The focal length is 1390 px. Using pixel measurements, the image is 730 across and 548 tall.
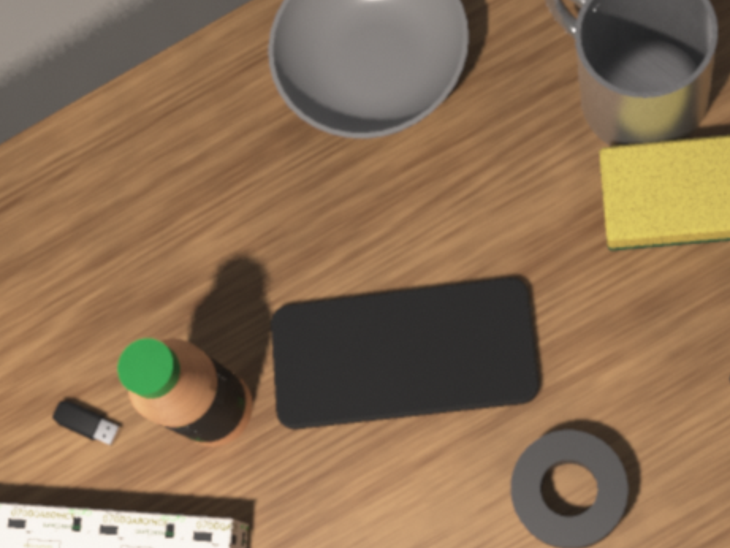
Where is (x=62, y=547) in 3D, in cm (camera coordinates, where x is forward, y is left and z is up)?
(80.4, 17.3, -15.6)

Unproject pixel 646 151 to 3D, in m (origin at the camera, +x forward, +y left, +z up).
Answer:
(0.813, -0.165, 0.072)

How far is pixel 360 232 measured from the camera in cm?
85.9

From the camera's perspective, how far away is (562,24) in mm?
840

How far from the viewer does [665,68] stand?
846 millimetres

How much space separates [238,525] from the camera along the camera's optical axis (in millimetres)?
803

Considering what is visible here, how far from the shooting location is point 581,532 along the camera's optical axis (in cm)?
76.9

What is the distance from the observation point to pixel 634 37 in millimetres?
852

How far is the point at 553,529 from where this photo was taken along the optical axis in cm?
77.2

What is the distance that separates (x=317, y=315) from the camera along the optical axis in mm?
841

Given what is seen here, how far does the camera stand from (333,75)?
2.906 ft
